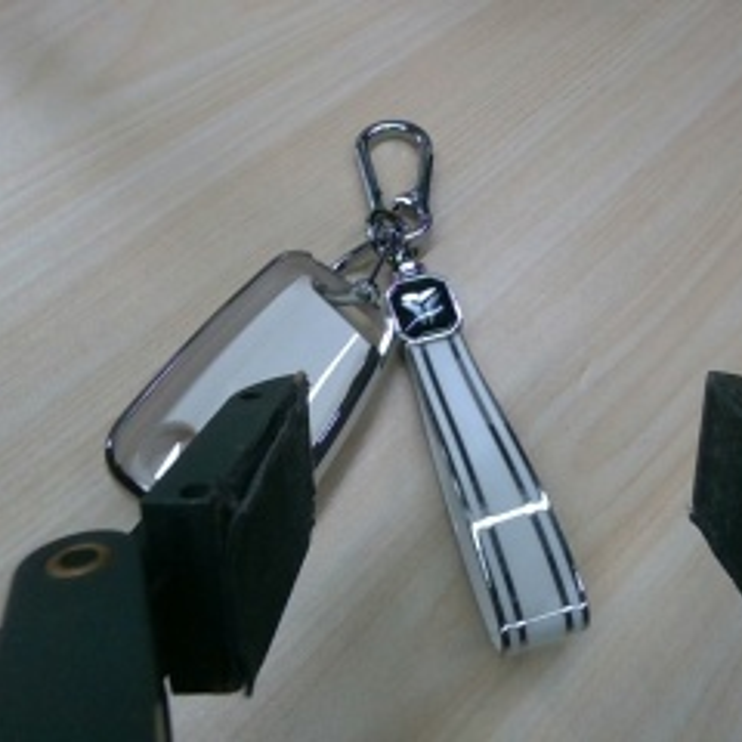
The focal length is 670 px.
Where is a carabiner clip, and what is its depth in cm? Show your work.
Location: (406, 211)
Edge pixels: (363, 183), (428, 183)
Span in the image = 428 - 363 = 65 px
Actual span ~ 1.8 cm
Distance = focal length * actual span / span in the image = 670 * 1.8 / 65 = 18.6 cm
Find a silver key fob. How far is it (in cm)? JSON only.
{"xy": [298, 326], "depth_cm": 15.0}
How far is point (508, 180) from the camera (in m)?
0.19
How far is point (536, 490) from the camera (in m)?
0.13
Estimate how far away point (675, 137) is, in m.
0.20
